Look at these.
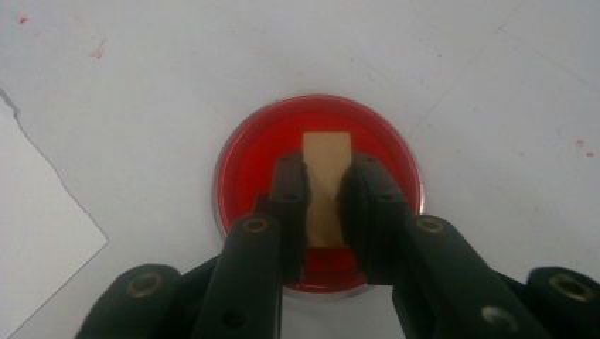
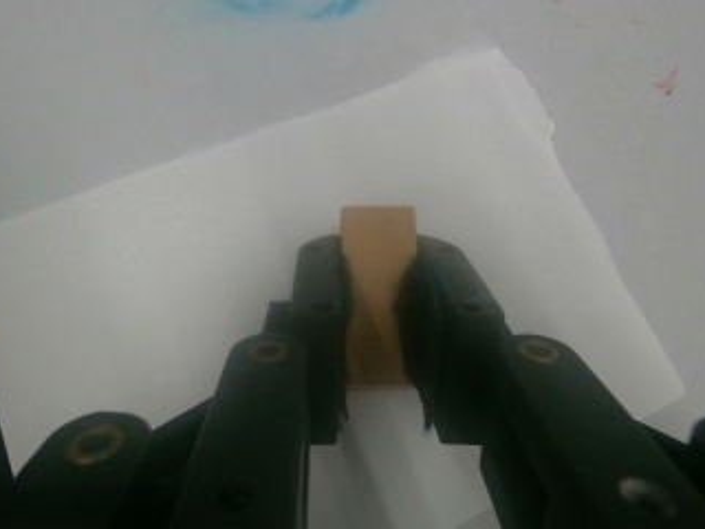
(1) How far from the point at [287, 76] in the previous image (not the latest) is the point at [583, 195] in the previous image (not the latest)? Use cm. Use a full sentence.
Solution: Taking depth into account, the point at [583, 195] in the previous image (not the latest) and the point at [287, 76] in the previous image (not the latest) are 14.0 centimeters apart.
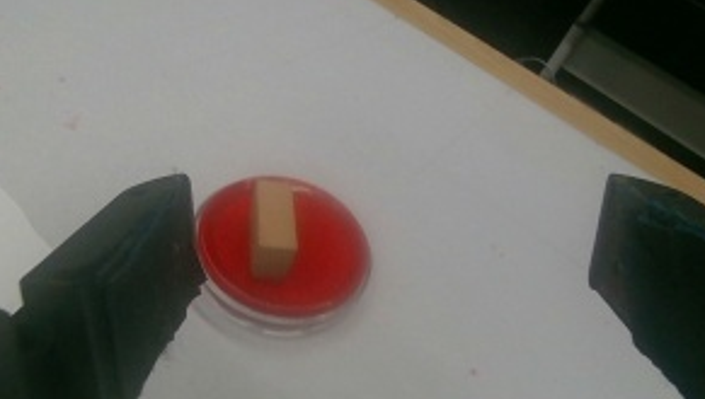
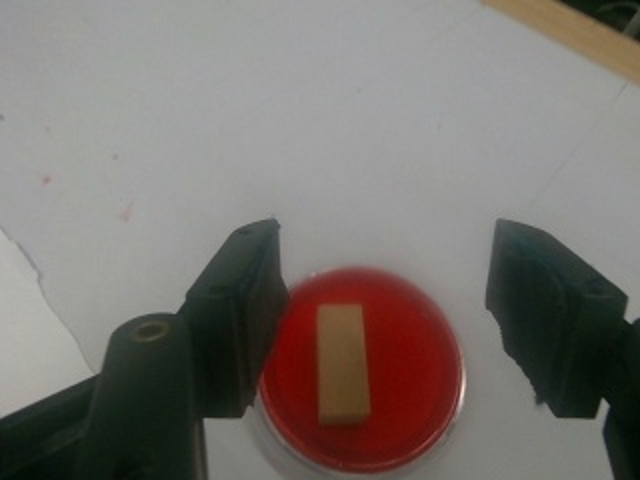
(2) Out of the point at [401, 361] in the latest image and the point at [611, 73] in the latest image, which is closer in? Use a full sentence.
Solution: Depth-wise, of the point at [401, 361] in the latest image and the point at [611, 73] in the latest image, the nearer is the point at [401, 361] in the latest image.
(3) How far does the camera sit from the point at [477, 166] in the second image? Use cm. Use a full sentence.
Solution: The distance from the camera to the point at [477, 166] in the second image is 13.0 centimeters.
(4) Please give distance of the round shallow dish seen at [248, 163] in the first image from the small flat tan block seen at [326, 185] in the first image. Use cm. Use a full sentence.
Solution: Between the round shallow dish seen at [248, 163] in the first image and the small flat tan block seen at [326, 185] in the first image, the distance is 3.8 centimeters.
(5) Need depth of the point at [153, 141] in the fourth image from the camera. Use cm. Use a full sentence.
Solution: Along the camera's viewing axis, the point at [153, 141] in the fourth image is 22.9 centimeters out.
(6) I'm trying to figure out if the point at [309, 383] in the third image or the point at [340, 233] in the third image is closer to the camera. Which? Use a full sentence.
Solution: Of the point at [309, 383] in the third image and the point at [340, 233] in the third image, nearest the camera position is the point at [309, 383] in the third image.
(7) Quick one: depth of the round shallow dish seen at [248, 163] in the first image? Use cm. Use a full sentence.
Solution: From the look of it, the round shallow dish seen at [248, 163] in the first image is 11.8 centimeters from the camera.
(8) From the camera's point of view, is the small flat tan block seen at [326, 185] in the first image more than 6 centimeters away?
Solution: yes
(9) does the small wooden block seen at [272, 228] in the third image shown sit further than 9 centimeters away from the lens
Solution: yes
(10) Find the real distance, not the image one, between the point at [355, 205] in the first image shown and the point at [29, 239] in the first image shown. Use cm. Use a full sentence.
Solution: The point at [355, 205] in the first image shown and the point at [29, 239] in the first image shown sit about 12.8 centimeters from each other.
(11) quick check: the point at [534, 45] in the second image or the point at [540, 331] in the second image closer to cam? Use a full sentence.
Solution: Looking at the point at [534, 45] in the second image and the point at [540, 331] in the second image, what sits nearer the lens is the point at [540, 331] in the second image.
